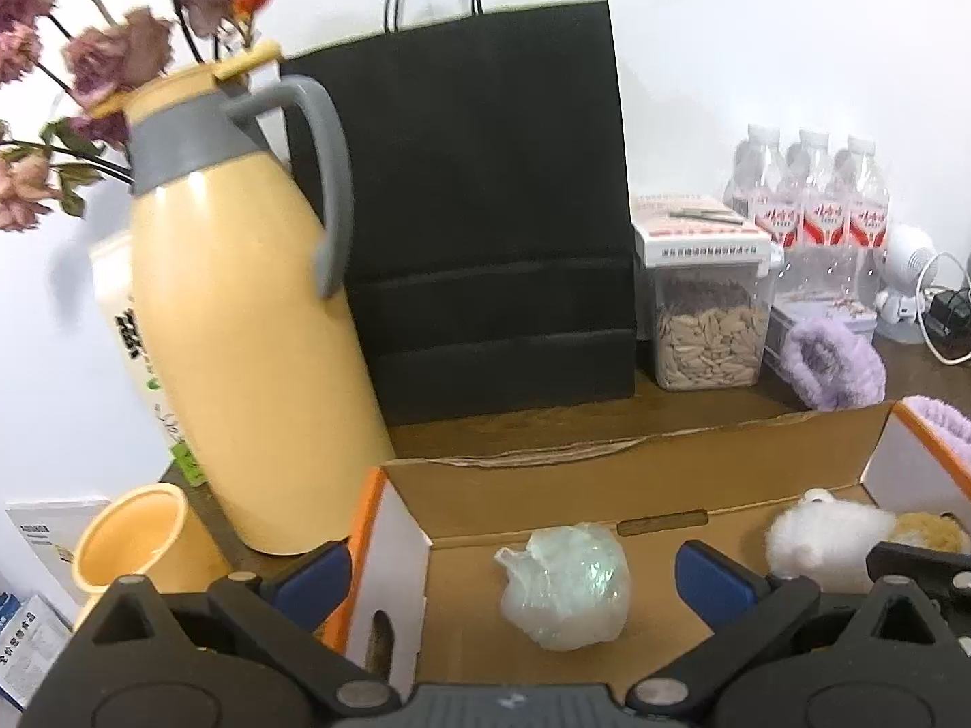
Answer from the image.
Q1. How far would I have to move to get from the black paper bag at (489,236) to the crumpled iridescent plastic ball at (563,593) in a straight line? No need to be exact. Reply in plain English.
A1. Around 11 in.

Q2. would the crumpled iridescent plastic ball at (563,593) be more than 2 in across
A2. yes

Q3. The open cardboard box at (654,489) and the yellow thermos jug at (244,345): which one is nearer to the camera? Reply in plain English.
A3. Should be the yellow thermos jug.

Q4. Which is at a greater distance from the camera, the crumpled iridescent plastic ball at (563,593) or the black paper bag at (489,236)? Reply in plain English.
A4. I'd go with the black paper bag.

